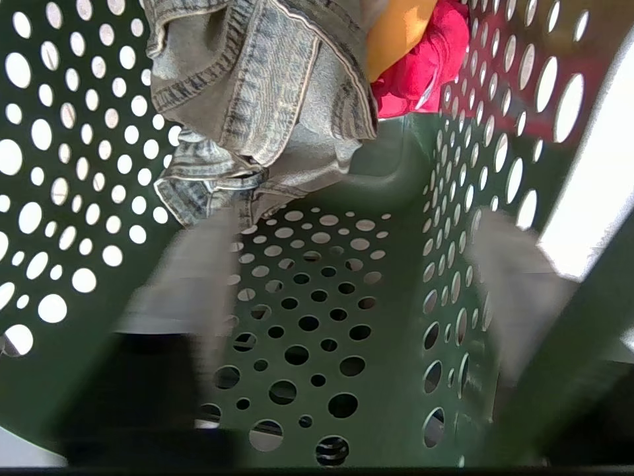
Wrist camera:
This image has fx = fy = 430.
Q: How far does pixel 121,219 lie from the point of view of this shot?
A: 27.4 centimetres from the camera.
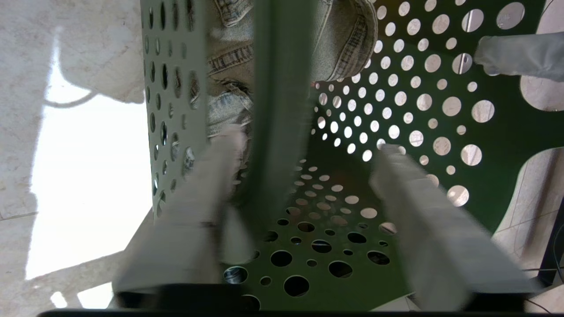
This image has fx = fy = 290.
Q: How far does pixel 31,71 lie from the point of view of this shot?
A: 36.7 centimetres from the camera.
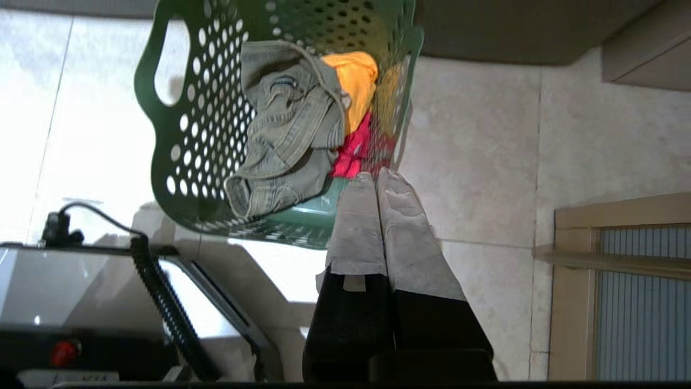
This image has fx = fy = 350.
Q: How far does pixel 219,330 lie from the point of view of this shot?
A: 44.6 centimetres from the camera.
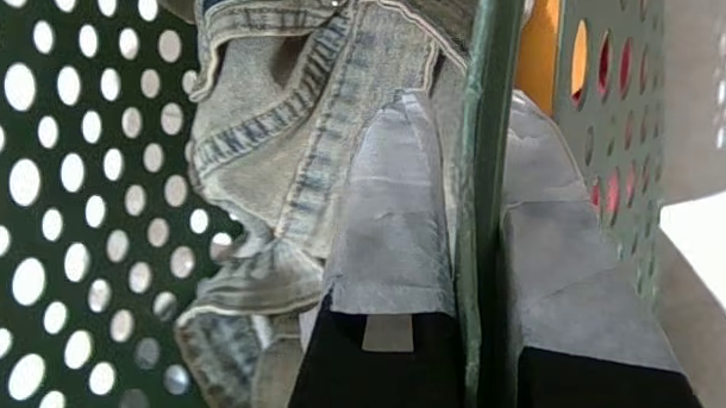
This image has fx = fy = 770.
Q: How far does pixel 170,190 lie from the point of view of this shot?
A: 30.9 centimetres from the camera.
